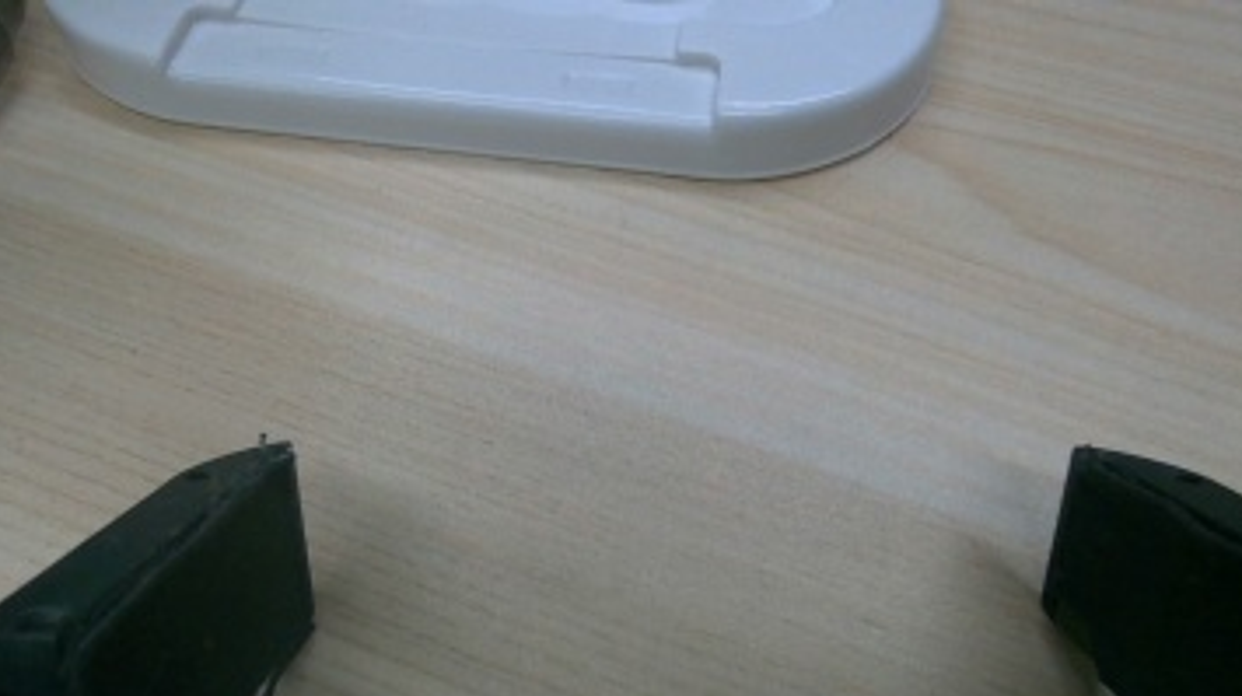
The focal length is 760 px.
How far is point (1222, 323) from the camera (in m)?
0.117
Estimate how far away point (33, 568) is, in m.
0.100
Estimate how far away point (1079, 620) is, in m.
0.086
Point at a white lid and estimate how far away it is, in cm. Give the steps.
Position in the image: (704, 89)
Edge pixels: (99, 89), (925, 89)
Size in pixels = 925 - 99 = 826 px
Actual size ~ 14.7 cm
Distance = focal length * actual size / size in pixels = 760 * 14.7 / 826 = 13.5 cm
